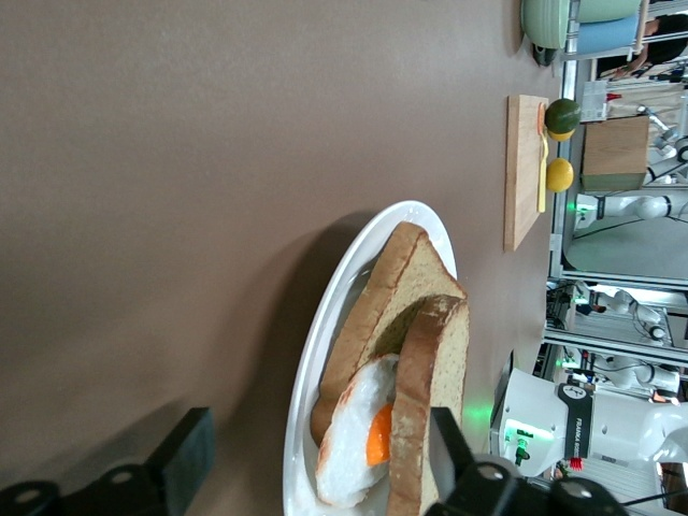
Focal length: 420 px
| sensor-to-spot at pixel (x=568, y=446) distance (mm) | 699 |
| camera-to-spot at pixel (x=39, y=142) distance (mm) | 110 |
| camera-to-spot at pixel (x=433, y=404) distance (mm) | 220 |
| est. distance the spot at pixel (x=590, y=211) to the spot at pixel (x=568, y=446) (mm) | 1919 |
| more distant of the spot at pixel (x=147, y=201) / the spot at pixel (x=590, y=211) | spot at pixel (x=590, y=211) |
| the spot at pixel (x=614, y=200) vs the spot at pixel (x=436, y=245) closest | spot at pixel (x=436, y=245) |
